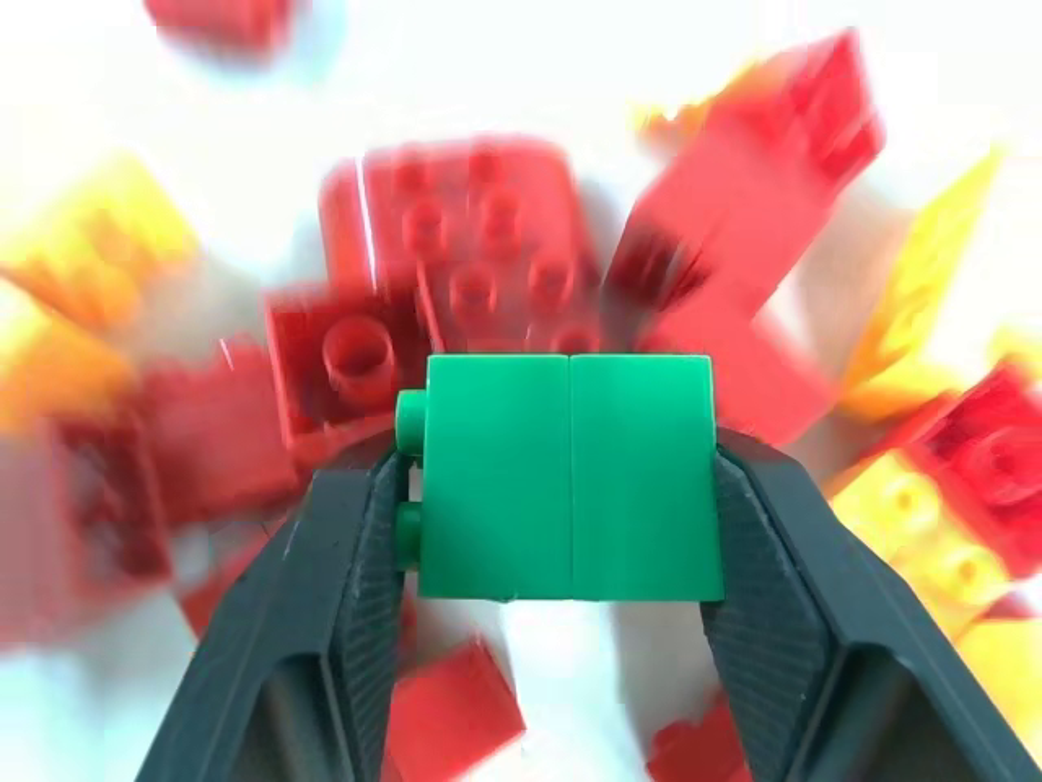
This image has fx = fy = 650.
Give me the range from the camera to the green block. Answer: Approximately 8.7 cm.
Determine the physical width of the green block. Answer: Approximately 1.9 cm.
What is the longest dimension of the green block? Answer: Approximately 3.3 cm.
